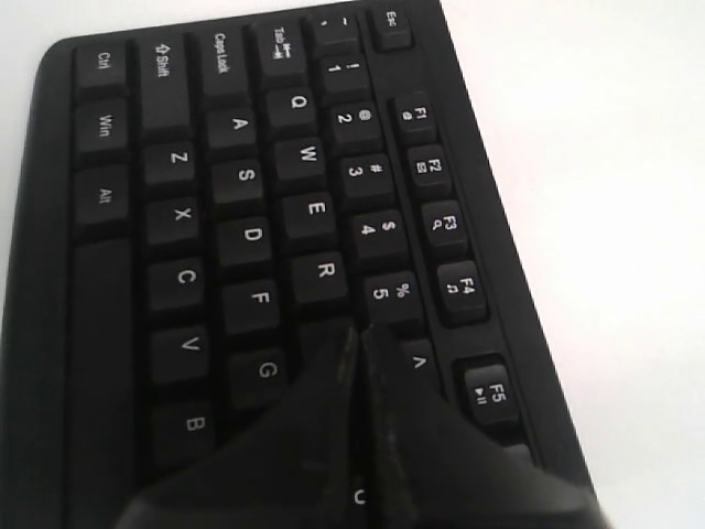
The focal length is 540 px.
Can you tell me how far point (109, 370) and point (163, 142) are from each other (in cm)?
6.9

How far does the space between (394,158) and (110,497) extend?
0.382 feet

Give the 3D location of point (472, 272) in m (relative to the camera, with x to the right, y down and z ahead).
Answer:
(0.033, 0.008, 0.149)

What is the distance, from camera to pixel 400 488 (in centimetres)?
5.7

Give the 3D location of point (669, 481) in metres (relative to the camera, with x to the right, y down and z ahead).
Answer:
(0.088, 0.066, 0.152)

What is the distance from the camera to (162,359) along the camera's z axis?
5.47 inches

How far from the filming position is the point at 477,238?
0.156m

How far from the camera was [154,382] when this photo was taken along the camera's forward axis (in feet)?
0.449

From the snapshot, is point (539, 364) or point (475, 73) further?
point (475, 73)

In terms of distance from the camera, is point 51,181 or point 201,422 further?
point 51,181

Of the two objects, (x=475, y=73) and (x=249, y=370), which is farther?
(x=475, y=73)

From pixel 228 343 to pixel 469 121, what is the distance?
0.325 ft

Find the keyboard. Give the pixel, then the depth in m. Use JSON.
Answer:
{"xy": [220, 220], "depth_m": 0.156}

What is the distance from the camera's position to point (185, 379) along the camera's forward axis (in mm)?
137

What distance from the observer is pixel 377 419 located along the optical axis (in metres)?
0.078

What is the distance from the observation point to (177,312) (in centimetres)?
14.5

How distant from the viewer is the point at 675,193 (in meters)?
0.187

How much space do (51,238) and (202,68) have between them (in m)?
0.069
